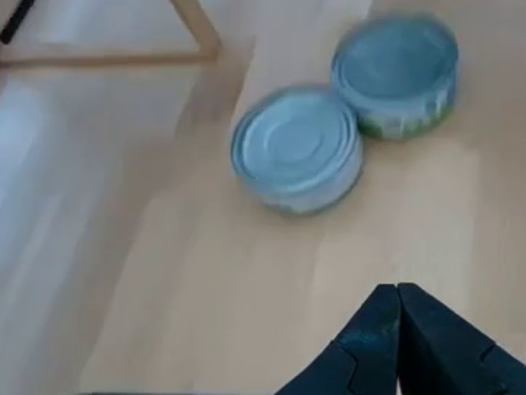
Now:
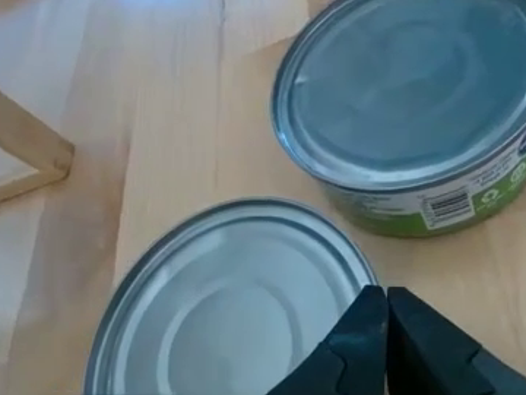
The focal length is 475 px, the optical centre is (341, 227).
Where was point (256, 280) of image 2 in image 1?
[307, 130]
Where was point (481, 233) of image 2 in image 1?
[406, 145]
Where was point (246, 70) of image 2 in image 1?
[327, 35]
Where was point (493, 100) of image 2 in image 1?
[423, 88]
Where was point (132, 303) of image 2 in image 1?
[253, 124]
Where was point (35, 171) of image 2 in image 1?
[198, 53]
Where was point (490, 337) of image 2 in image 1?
[392, 184]
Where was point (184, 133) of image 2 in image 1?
[285, 59]
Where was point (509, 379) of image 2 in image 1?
on the gripper
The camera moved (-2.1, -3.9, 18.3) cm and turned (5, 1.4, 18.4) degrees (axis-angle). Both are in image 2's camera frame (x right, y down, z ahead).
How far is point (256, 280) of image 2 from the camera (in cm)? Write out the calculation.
Match in image 1: (307, 130)
Lens distortion: small
Without the rotation = (307, 130) rotated by (-5, -1.4, -18.4) degrees = (274, 189)
Disparity in y = 189 - 280 = -91 px
Pixels from centre = 189 - 227 = -38 px
Depth = (focal length * move down - pixels from centre * move ahead) / disparity = (475 * (-3.9) - (-38) * 18.3) / (-91) = (-1852.5 - (-695.4)) / (-91) = -1157.1 / (-91) = 12.7 cm
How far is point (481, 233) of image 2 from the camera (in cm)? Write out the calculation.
Match in image 1: (406, 145)
Lens distortion: small
Without the rotation = (406, 145) rotated by (-5, -1.4, -18.4) degrees = (371, 172)
Disparity in x = 371 - 481 = -110 px
Pixels from centre = 371 - 341 = 30 px
Depth = (focal length * move right - pixels from centre * move ahead) / disparity = (475 * (-2.1) - 30 * 18.3) / (-110) = (-997.5 - 549) / (-110) = -1546.5 / (-110) = 14.1 cm
